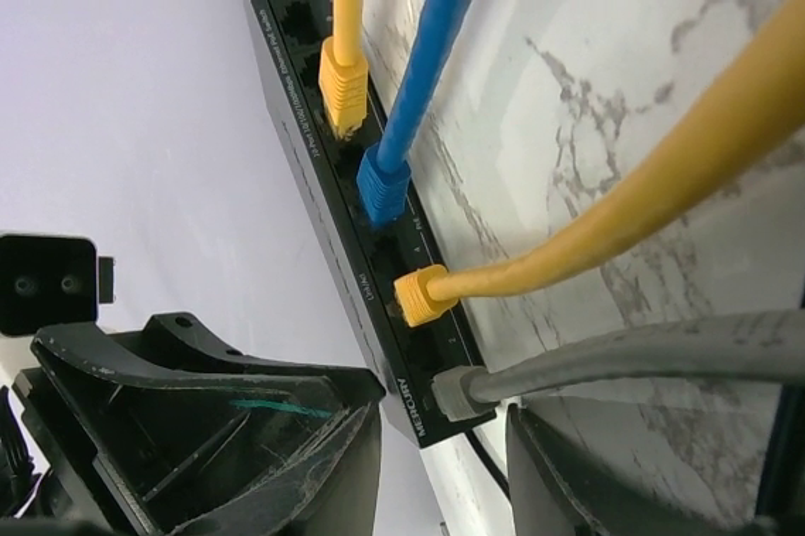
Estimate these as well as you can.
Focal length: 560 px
Q: lateral offset of the yellow plug seen at x=422, y=310 from the end effector's fingertips. Measure in inches. Use signs: + is left. 0.2
Depth of the yellow plug seen at x=422, y=310 from the viewer? Measure in inches. 5.4
